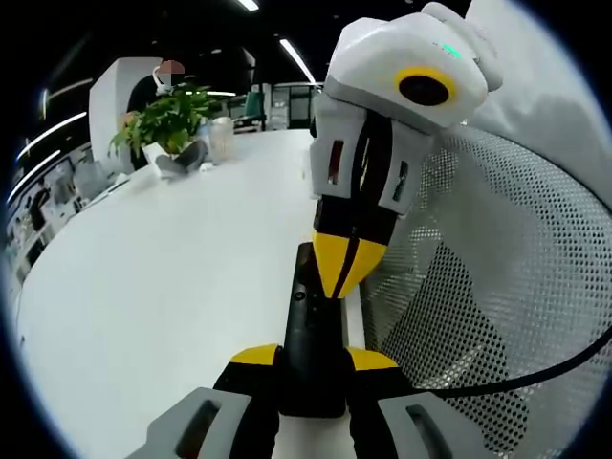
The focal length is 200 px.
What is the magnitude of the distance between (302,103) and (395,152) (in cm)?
614.3

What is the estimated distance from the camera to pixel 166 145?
436 mm

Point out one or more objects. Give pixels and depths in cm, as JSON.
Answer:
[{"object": "slim black remote control", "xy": [308, 335], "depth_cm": 11.8}, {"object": "small round button", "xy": [298, 296], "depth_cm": 14.5}, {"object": "potted plant", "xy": [170, 120], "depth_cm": 38.6}, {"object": "white table", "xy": [163, 287], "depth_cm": 16.2}]

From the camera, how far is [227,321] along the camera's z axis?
0.464ft

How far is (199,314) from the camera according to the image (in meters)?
0.144

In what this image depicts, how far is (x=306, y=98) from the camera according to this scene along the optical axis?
4.620 meters

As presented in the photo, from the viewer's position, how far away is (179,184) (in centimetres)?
41.8

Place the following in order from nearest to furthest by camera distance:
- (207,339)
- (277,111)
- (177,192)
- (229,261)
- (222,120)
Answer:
(207,339), (229,261), (177,192), (222,120), (277,111)

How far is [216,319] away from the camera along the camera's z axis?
0.142 meters

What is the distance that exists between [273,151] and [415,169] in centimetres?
62.3

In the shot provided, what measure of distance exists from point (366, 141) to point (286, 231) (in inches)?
5.97

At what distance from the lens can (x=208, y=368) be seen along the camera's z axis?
0.108 metres

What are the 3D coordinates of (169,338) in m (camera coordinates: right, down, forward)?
(-0.120, 0.073, 0.121)

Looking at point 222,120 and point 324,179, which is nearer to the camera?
point 324,179

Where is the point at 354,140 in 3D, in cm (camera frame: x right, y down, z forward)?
(2.2, -6.2, 10.3)

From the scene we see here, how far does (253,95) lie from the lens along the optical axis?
4.098 feet

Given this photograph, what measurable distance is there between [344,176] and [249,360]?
10.8 centimetres

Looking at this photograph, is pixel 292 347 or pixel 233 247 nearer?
pixel 292 347
